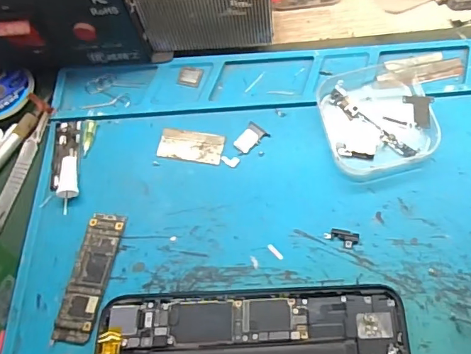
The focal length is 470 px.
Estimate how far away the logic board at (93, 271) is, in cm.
24.5
